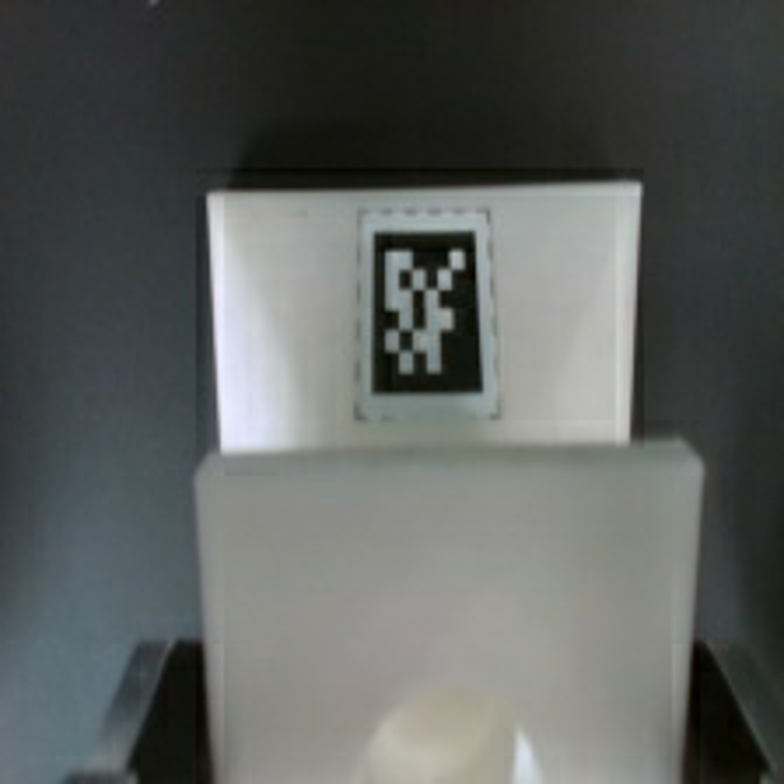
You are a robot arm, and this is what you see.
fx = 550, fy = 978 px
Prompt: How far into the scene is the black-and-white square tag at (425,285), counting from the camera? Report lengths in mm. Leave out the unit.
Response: 108

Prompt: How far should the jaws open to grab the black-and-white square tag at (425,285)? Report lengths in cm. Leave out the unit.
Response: 2.6

